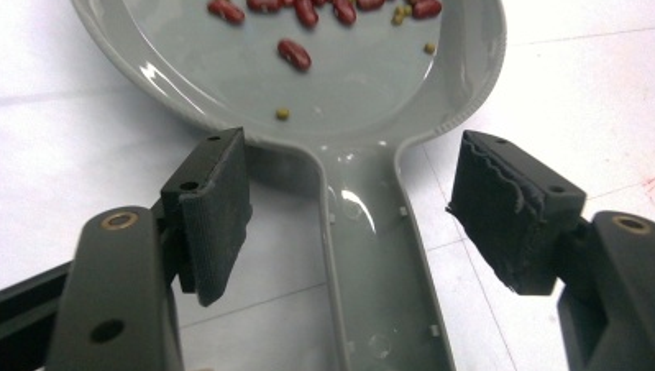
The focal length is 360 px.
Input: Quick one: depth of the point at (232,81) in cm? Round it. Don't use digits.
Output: Fifteen centimetres.
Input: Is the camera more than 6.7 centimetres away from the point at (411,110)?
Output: Yes.
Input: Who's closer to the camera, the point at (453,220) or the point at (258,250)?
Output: The point at (258,250).
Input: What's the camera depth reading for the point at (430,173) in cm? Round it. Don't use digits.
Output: Sixteen centimetres.
